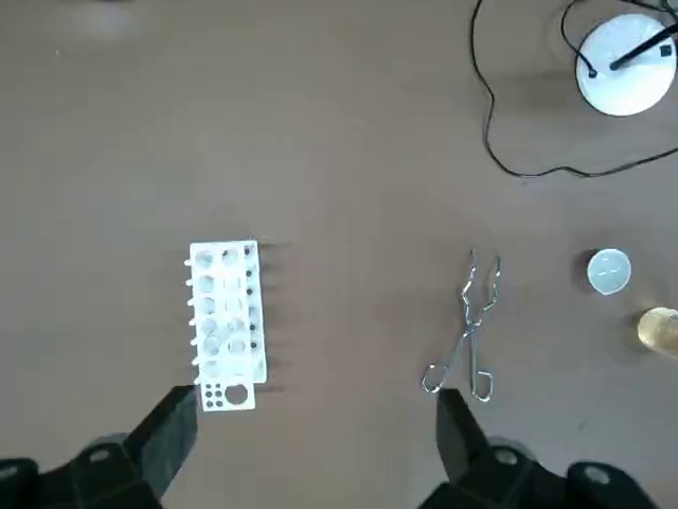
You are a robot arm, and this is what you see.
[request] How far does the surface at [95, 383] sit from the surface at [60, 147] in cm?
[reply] It comes to 36.2 cm.
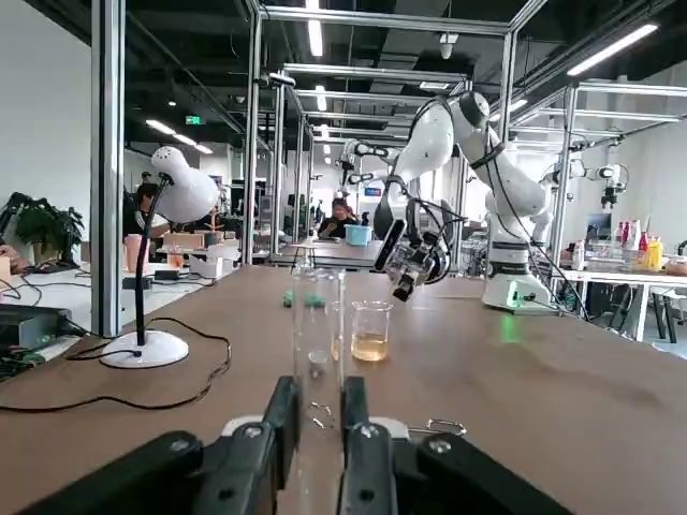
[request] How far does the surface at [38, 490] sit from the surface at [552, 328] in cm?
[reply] It comes to 108.2 cm.
